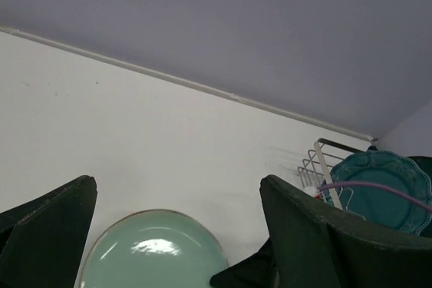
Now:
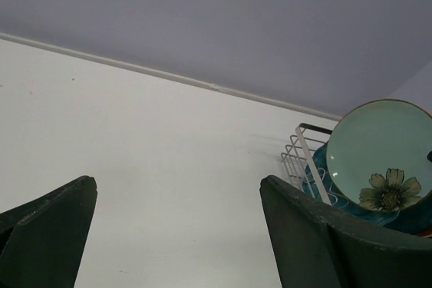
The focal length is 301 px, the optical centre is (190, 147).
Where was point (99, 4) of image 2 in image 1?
[127, 12]
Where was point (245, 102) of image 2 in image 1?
[264, 114]
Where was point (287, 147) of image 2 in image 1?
[304, 161]
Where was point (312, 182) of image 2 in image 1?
[328, 198]
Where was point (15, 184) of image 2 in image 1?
[37, 181]
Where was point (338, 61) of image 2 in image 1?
[361, 77]
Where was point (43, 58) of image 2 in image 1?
[70, 61]
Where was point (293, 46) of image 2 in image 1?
[315, 60]
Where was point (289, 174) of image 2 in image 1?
[304, 188]
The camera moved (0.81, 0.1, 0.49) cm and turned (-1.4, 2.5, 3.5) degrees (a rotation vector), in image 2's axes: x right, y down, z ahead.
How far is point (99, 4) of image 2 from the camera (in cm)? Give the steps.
In image 1: (127, 12)
Lens distortion: small
Without the rotation = (127, 12) rotated by (1.4, -2.5, -3.5) degrees = (104, 6)
Shift in x = 104 - 99 = 5 px, too small to triangulate
Depth ~ 60.4 cm
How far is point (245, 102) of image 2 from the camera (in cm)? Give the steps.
In image 1: (264, 114)
Lens distortion: small
Without the rotation = (264, 114) rotated by (1.4, -2.5, -3.5) degrees = (248, 103)
Shift in x = 248 - 245 = 3 px, too small to triangulate
Depth ~ 80.1 cm
